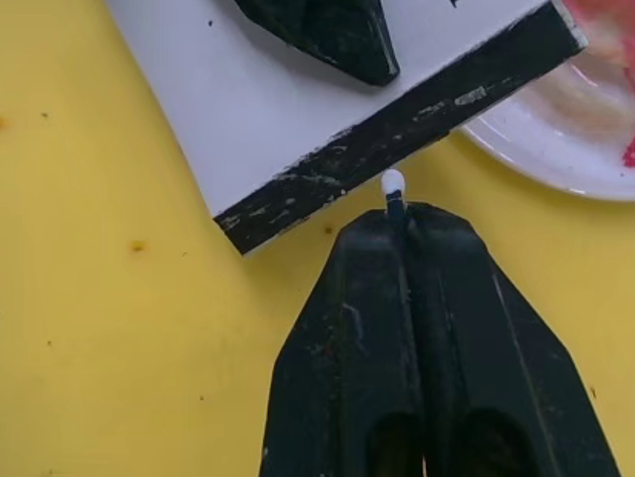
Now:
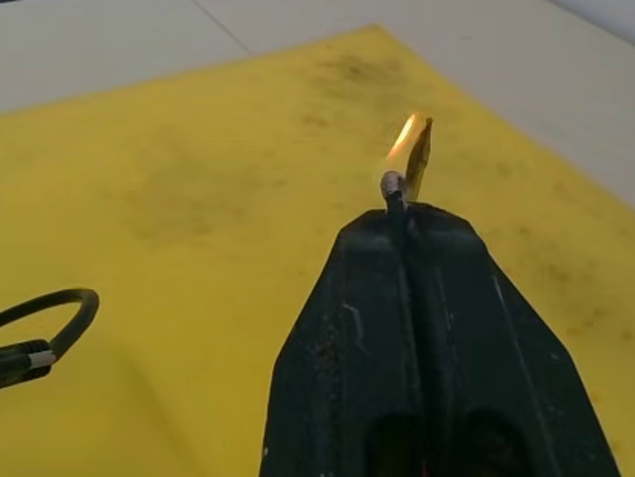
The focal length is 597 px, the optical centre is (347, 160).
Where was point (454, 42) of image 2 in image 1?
out of view
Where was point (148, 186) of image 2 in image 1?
out of view
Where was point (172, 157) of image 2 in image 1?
out of view
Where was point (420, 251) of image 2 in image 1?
on the gripper
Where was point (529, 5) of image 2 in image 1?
out of view
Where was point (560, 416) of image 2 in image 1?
on the gripper
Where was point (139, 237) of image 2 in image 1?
out of view
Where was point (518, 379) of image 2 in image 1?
on the gripper
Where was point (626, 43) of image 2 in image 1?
out of view
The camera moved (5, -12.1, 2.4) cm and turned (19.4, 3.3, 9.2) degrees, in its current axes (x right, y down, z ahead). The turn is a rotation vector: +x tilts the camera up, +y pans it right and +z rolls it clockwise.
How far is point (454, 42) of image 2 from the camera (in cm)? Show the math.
Same point in image 1: out of view, so can't triangulate
Estimated depth ≈ 55.6 cm
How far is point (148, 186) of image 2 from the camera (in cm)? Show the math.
Same point in image 1: out of view, so can't triangulate
Estimated depth ≈ 34.0 cm
